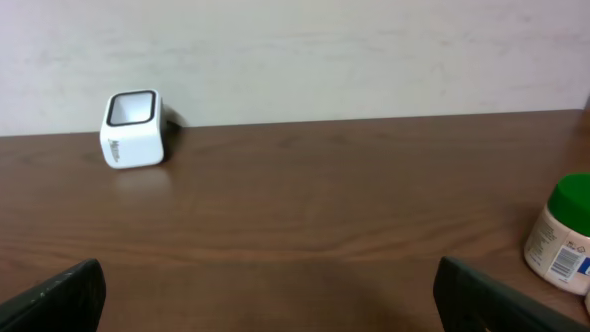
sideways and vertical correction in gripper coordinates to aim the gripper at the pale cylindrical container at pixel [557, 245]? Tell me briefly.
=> The gripper should go 23.6cm right and 9.3cm down.
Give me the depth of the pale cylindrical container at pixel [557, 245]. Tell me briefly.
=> That's 26.2cm.
